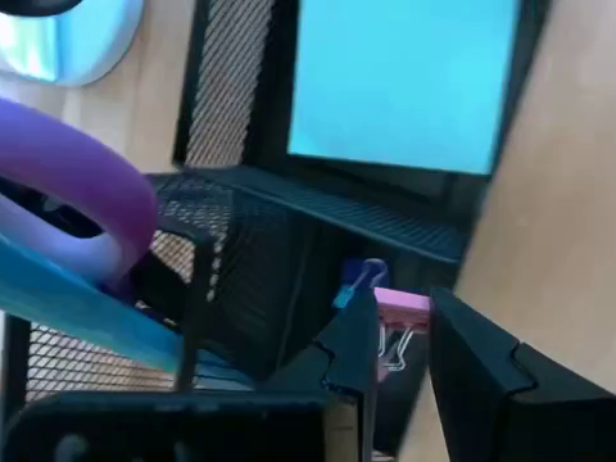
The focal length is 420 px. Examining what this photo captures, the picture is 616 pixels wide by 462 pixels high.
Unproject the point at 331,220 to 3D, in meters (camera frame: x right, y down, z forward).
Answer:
(0.008, -0.003, 0.132)

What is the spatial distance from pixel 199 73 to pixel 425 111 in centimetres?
8.0

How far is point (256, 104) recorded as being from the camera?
0.573ft

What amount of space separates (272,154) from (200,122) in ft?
0.132

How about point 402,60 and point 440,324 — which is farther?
point 402,60

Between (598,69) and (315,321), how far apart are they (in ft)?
0.460

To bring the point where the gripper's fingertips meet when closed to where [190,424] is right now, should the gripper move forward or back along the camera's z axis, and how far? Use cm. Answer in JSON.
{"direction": "back", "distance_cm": 7.1}

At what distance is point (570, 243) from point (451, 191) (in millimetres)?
48

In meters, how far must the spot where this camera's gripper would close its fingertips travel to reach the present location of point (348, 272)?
0.066

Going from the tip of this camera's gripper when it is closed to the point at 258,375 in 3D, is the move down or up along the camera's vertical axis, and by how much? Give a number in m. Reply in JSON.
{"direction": "down", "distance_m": 0.037}

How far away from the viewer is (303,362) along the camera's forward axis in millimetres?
66

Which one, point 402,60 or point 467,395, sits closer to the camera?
point 467,395

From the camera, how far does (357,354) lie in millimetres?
68

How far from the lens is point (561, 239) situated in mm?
145

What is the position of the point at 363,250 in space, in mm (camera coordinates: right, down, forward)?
(24, 8, 173)

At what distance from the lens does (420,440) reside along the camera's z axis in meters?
0.176

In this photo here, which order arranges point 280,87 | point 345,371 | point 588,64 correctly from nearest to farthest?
point 345,371
point 588,64
point 280,87

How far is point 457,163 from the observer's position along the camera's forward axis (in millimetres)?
149

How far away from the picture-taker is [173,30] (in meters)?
0.198

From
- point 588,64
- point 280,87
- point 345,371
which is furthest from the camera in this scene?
point 280,87

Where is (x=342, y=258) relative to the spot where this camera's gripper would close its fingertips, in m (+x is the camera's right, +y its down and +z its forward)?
(-0.007, -0.009, 0.067)

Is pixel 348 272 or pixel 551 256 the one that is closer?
pixel 551 256

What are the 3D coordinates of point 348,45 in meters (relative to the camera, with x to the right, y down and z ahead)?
(0.015, -0.068, 0.152)

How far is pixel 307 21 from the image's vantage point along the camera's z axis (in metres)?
0.155

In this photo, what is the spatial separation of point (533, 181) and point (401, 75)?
2.47 inches

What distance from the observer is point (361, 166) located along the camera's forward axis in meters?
0.170

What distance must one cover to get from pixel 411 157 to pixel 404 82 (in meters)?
0.027
